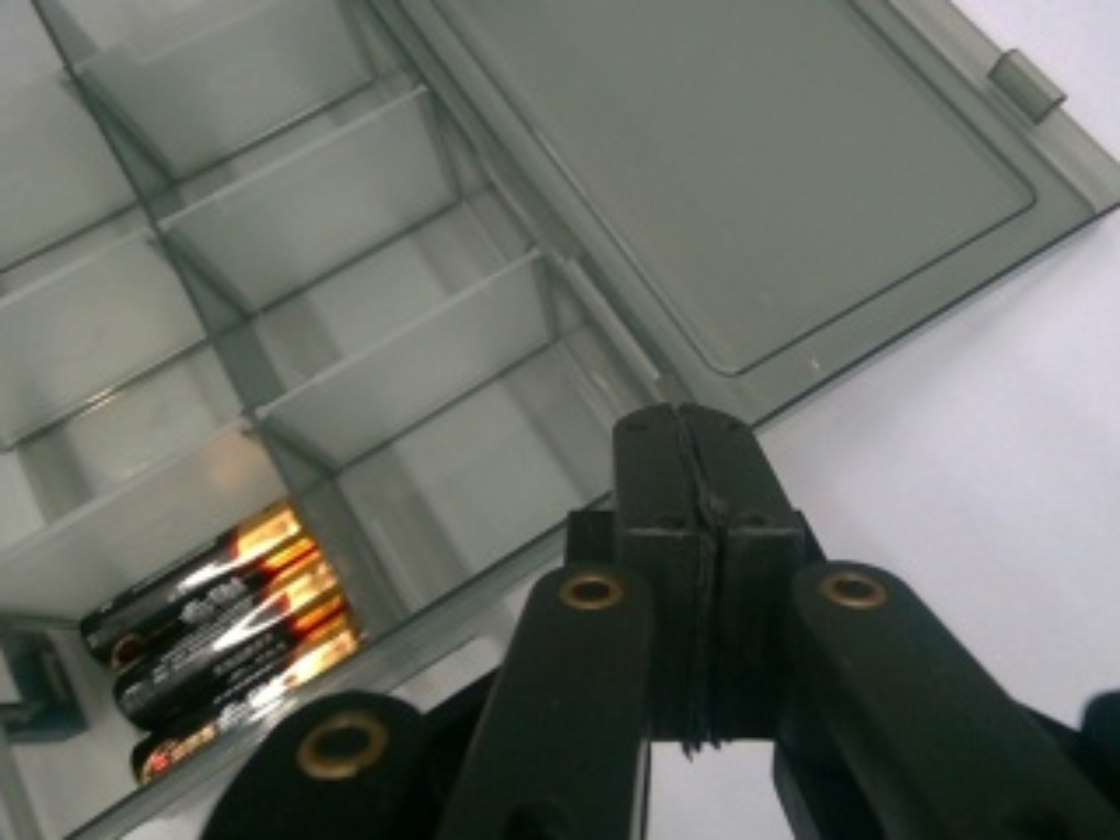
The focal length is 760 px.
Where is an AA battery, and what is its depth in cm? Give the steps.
Pixel: (225, 575)
Endpoints: (91, 653), (302, 528)
Size in pixels = √((302 − 91)² + (653 − 528)²) = 245 px
Real size ≈ 4.9 cm
Distance from the camera = focal length × real size ÷ size in pixels = 760 × 4.9 ÷ 245 = 15.2 cm
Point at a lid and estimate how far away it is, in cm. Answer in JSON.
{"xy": [803, 162], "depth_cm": 20.6}
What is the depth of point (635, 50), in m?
0.218
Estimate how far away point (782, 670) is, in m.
0.077
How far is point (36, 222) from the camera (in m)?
0.191
